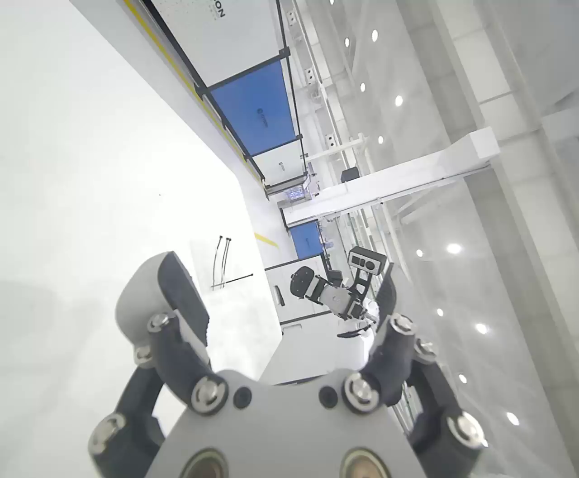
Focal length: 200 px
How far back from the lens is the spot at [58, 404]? About 14.0 centimetres.
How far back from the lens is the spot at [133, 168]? About 26.0 centimetres.
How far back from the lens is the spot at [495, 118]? About 220.3 centimetres.
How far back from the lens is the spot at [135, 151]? About 27.1 centimetres.
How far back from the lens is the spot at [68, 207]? About 17.7 centimetres.
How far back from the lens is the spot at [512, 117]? About 217.3 centimetres.
